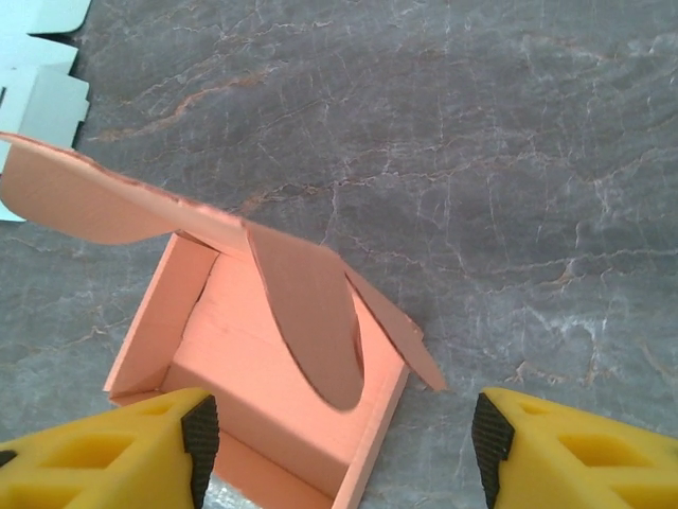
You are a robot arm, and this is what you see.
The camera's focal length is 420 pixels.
Input: What distance separates the surface at [244, 413] from the camera? (Unit: cm)
Output: Around 24.6 cm.
Input: what is distance of the surface at [125, 291] to the camera
(Unit: cm)
Output: I'd say 30.2 cm.
Input: How far is the surface at [374, 212] located from the surface at [197, 240]? (Unit: cm)
Output: Around 11.0 cm, point to point.
Input: What's the distance from my viewpoint to the surface at [319, 213]? (Unit: cm)
Output: Around 26.3 cm.
Input: What depth does the camera see the surface at [523, 18] at? (Unit: cm)
Output: About 24.8 cm from the camera.
Input: distance from camera to the surface at [374, 212]? (Unit: cm)
Output: Close to 25.1 cm.
